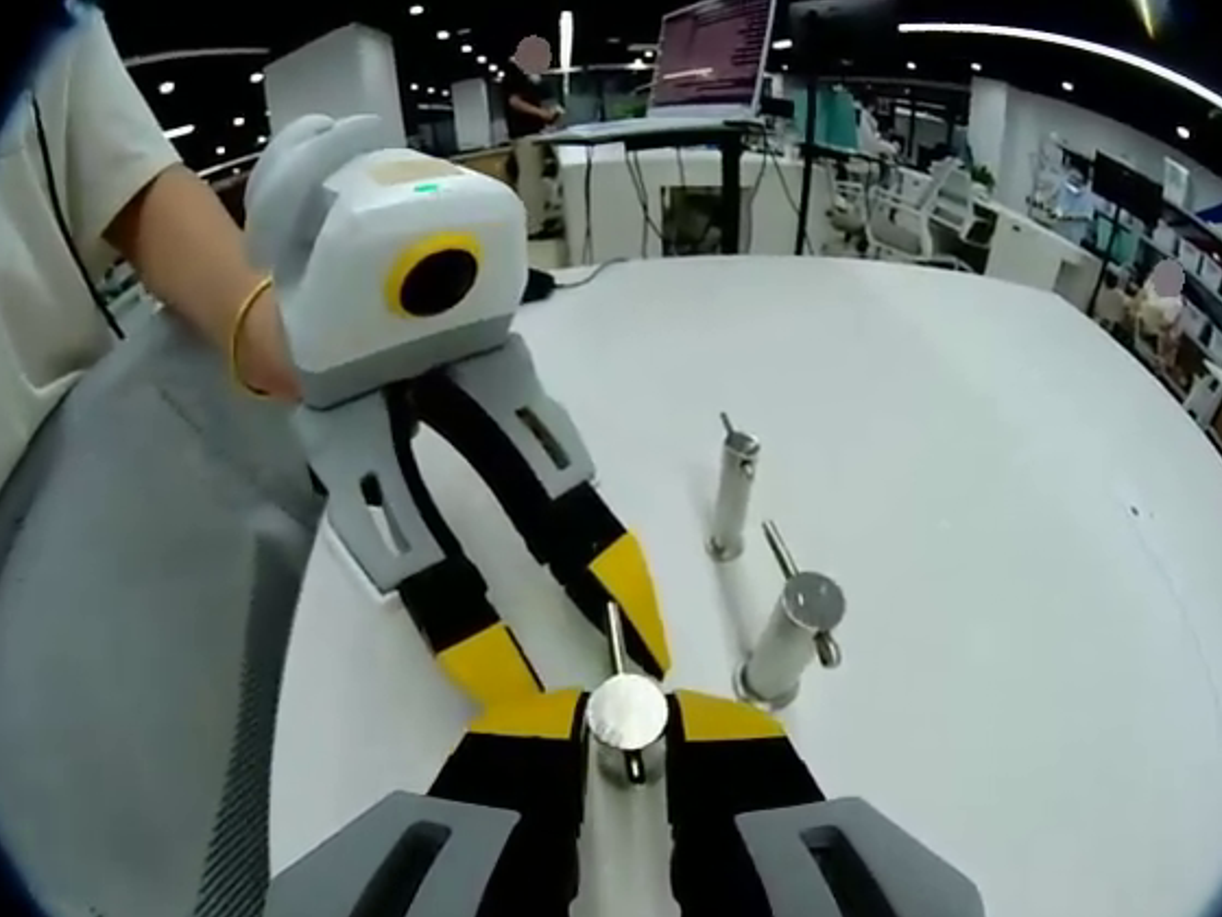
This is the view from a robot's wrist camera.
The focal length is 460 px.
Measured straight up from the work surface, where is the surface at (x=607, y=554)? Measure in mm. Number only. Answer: 55
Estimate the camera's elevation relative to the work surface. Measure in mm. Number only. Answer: 172
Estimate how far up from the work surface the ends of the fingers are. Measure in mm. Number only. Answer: 39
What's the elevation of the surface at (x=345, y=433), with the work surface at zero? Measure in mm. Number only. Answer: 102
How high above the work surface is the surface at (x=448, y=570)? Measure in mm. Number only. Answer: 73
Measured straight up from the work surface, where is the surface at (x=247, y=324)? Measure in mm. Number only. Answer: 130
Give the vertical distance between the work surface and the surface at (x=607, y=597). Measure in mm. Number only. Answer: 48
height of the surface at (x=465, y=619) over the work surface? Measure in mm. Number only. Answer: 66
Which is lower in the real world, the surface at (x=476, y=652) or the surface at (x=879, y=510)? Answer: surface at (x=879, y=510)
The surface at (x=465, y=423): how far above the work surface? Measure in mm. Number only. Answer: 82
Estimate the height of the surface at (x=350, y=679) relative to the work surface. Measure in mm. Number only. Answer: 0
